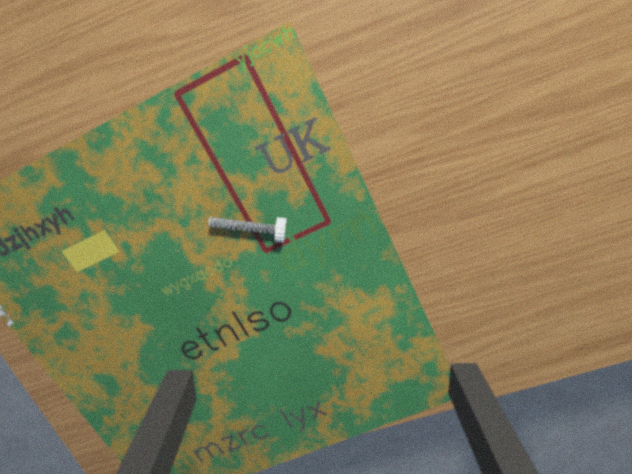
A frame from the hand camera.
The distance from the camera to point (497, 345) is 30 cm.
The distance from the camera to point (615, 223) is 27 cm.
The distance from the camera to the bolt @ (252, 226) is 27 cm.
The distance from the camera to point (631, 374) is 136 cm.
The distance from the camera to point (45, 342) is 31 cm.
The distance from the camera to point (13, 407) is 145 cm.
